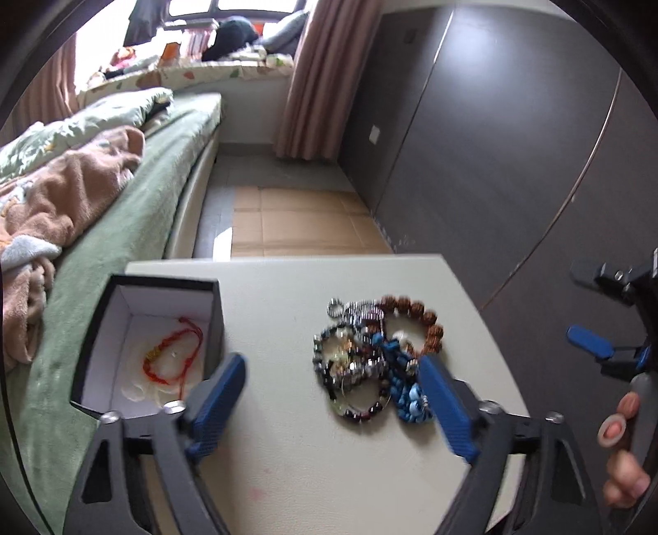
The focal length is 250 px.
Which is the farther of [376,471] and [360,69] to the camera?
[360,69]

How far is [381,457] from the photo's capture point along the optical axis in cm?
17.4

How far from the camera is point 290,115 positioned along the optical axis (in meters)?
1.225

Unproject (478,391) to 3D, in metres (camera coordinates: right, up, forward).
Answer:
(0.165, -0.117, 0.231)

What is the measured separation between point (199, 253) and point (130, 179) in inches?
21.09

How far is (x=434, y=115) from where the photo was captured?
746mm

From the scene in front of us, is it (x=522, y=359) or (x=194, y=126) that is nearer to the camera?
(x=522, y=359)

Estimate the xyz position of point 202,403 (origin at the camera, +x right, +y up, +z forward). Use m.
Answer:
(-0.042, -0.039, 0.069)

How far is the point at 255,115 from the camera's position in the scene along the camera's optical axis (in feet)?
4.207

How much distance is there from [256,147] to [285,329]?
162.1 cm

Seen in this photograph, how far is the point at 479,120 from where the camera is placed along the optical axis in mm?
567

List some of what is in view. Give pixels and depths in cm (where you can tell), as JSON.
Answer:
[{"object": "red cord bracelet", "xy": [172, 358]}, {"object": "brown blanket", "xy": [61, 185]}, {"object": "black box", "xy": [136, 353], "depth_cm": 17.0}, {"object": "white table", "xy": [287, 452], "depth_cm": 16.3}, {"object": "dark wardrobe wall", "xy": [472, 144], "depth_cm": 62.3}, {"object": "green sheet", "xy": [123, 230], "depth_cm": 26.4}]

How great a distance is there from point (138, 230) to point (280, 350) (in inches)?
11.01

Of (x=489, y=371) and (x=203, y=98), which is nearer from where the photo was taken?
(x=489, y=371)

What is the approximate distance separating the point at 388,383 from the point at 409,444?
0.205 feet

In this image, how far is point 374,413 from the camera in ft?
0.641

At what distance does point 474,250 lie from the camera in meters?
0.684

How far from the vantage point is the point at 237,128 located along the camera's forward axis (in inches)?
52.06
